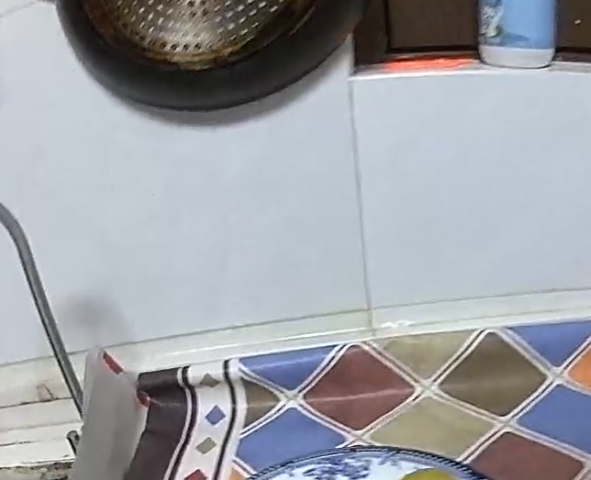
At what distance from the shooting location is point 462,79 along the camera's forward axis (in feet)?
1.29

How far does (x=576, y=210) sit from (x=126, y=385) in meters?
0.39

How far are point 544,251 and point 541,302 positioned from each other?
46 mm

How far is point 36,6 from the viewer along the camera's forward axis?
387 mm

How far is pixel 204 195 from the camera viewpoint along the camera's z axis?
0.43m

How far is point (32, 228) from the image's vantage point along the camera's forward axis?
447mm

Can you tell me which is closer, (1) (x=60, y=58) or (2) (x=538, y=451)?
(2) (x=538, y=451)

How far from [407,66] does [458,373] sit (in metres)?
0.25

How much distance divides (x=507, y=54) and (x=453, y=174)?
0.10m

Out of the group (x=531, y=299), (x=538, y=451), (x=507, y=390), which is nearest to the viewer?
(x=538, y=451)

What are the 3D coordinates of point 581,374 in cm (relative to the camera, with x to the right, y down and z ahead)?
(23.3, 10.6, 41.0)

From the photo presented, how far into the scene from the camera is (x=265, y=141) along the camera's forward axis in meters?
0.42

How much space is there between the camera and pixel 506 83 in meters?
0.39

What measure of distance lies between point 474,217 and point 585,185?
96 mm

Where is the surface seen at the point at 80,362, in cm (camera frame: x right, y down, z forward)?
(-19.9, 9.8, 48.0)

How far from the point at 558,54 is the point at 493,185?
14.4cm

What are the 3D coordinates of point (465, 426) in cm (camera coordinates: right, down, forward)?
(12.3, 13.5, 38.2)

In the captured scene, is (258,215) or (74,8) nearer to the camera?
(74,8)

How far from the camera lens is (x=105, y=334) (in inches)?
18.70

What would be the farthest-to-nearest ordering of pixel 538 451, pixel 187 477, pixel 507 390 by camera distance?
pixel 507 390 → pixel 187 477 → pixel 538 451

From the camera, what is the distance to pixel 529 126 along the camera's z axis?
1.312ft

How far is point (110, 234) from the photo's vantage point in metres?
0.45
